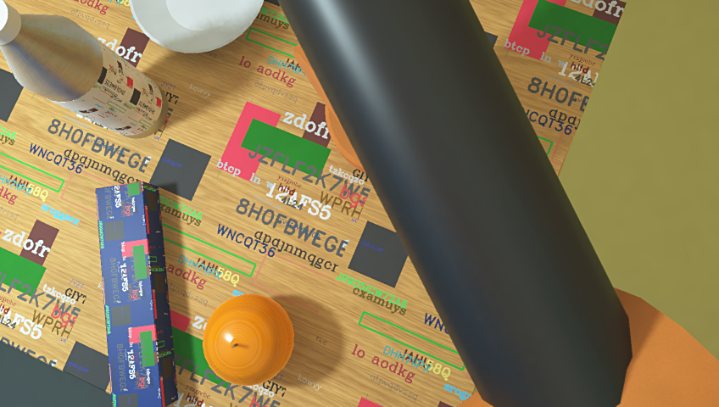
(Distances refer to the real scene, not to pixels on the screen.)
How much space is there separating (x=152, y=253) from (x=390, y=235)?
236mm

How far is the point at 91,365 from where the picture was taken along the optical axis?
540mm

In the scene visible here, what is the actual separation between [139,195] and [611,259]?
1041 mm

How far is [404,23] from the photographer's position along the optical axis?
0.203 metres

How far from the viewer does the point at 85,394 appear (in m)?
1.027

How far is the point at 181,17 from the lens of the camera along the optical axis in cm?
57.5

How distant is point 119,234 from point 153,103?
134 mm

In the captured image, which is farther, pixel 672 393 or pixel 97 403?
pixel 97 403

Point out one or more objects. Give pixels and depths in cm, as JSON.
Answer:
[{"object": "box", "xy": [136, 296], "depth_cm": 50.8}, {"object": "bottle", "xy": [80, 73], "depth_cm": 41.9}]

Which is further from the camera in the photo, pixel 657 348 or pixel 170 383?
pixel 170 383

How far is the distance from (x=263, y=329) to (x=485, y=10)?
391mm

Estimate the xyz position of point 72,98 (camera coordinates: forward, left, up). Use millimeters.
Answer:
(438, 238, 87)

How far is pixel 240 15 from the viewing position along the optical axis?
0.564 metres

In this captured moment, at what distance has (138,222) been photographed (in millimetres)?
517

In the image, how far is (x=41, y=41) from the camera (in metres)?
0.391

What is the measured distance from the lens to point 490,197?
205mm

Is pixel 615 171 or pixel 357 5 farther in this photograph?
pixel 615 171

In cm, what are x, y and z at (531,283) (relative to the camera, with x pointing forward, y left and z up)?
(20.6, -6.7, -3.1)
